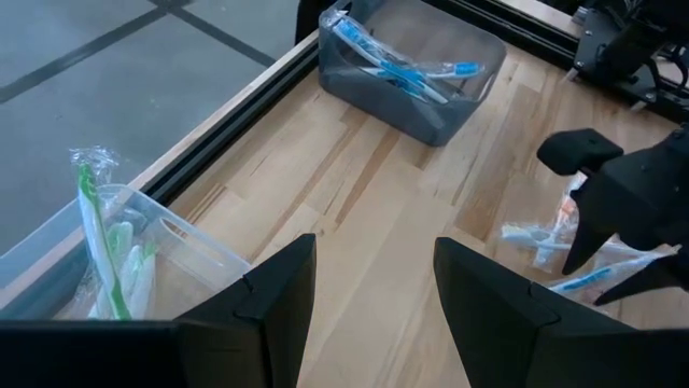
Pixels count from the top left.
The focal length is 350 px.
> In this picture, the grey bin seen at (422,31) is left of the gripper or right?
Going by the photo, right.
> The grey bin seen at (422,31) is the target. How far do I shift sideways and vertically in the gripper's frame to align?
You'd move 89 mm to the right and 104 mm up.
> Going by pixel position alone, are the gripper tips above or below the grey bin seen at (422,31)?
The gripper tips appear below the grey bin seen at (422,31) in the 2D image.
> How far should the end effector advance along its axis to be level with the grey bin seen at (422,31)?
Something like 412 mm.
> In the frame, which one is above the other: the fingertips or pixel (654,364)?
In the frame, the fingertips are above pixel (654,364).
